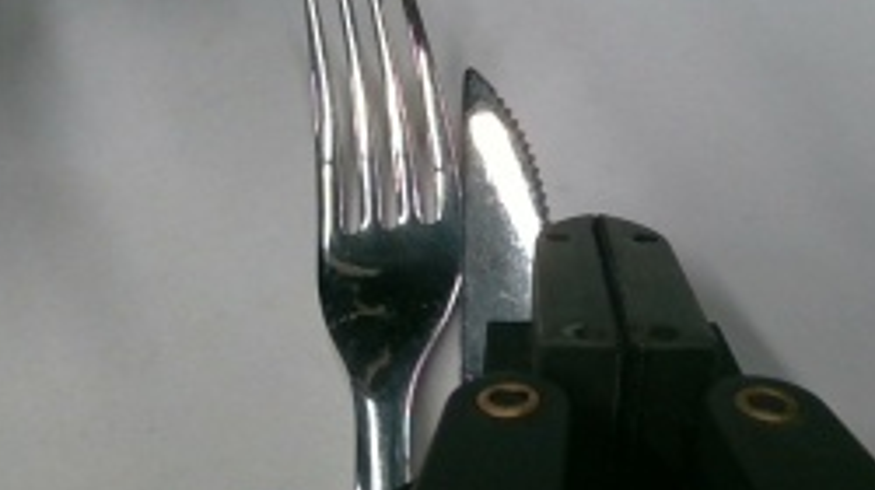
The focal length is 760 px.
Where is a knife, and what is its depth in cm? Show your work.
Position in the image: (505, 208)
Endpoints: (463, 225), (540, 225)
Size in pixels = 540 - 463 = 77 px
Actual size ≈ 1.0 cm
Distance from the camera = focal length · actual size / size in pixels = 760 · 1.0 / 77 = 9.9 cm
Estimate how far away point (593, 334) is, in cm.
7.3
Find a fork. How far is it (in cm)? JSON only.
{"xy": [386, 166], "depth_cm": 11.5}
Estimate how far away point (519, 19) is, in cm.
13.8
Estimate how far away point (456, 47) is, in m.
0.138
